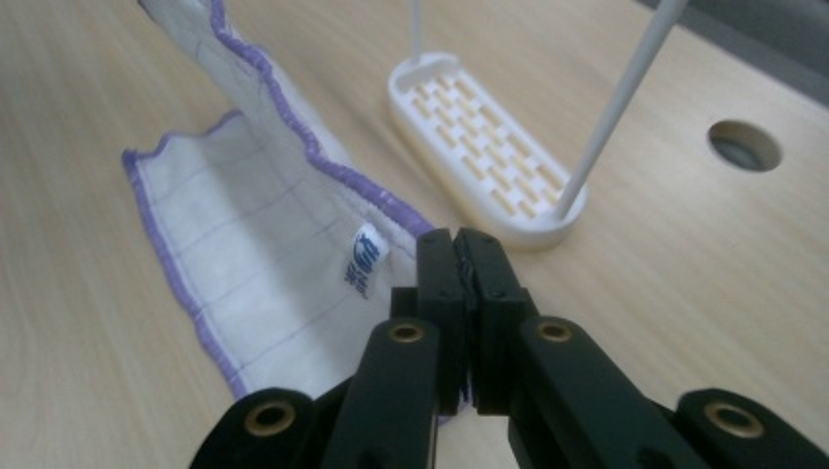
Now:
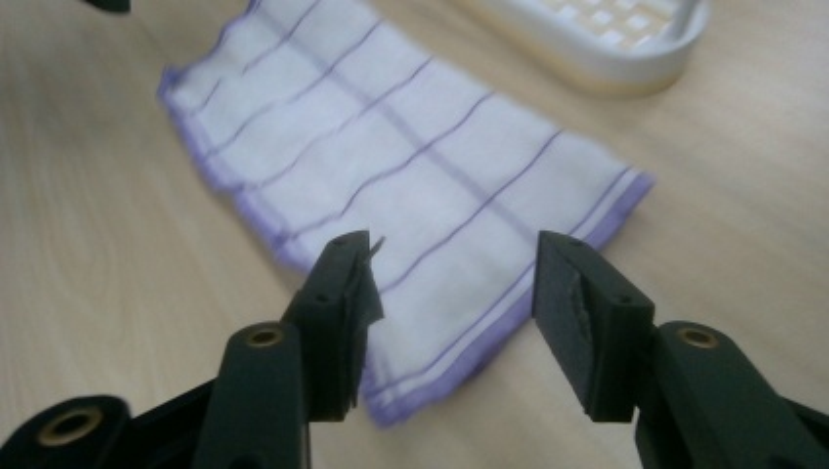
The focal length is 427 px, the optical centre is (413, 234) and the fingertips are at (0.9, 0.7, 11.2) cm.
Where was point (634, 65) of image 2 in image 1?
[526, 235]
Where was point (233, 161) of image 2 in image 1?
[195, 268]
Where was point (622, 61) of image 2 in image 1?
[518, 231]
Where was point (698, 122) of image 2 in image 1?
[569, 282]
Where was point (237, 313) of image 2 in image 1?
[155, 427]
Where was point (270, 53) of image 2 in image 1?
[246, 158]
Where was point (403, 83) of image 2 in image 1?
[351, 211]
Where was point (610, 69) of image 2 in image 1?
[510, 234]
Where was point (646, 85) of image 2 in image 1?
[534, 247]
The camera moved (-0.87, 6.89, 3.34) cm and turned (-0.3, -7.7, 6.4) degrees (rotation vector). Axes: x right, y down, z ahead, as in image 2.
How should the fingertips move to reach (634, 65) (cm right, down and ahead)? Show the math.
In image 1: (526, 235)
Lens distortion: small
Corrected for the turn = (526, 235) rotated by (0.3, 7.7, -6.4) degrees = (589, 216)
Parallax in y = 216 - 65 = 151 px
Pixels from centre = 216 - 234 = -18 px
Depth = (focal length * move down - pixels from centre * move ahead) / parallax = (427 * 6.89 - (-18) * 3.34) / 151 = (2942.03 - (-60.12)) / 151 = 3002.15 / 151 = 19.9 cm
Right of the camera ≈ 10.4 cm
Down from the camera ≈ -8.0 cm
From the fingertips = (right, down, depth) - fingertips = (10.4, -8.0, 19.9) - (0.9, 0.7, 11.2) = (9.5, -8.7, 8.7) cm
Would closing now pinch that exact spot? no
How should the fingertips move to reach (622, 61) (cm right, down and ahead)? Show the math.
In image 1: (518, 231)
Lens distortion: small
Corrected for the turn = (518, 231) rotated by (0.3, 7.7, -6.4) degrees = (580, 213)
Parallax in y = 213 - 61 = 152 px
Pixels from centre = 213 - 234 = -21 px
Depth = (focal length * move down - pixels from centre * move ahead) / parallax = (427 * 6.89 - (-21) * 3.34) / 152 = (2942.03 - (-70.14)) / 152 = 3012.17 / 152 = 19.8 cm
Right of the camera = (x - centre x) * depth / focal length = (622 - 413) * 19.8 / 427 = 9.7 cm
Down from the camera = (y - centre y) * depth / focal length = (61 - 234) * 19.8 / 427 = -8.0 cm
From the fingertips = (right, down, depth) - fingertips = (9.7, -8.0, 19.8) - (0.9, 0.7, 11.2) = (8.8, -8.7, 8.6) cm
Would closing now pinch that exact spot? no
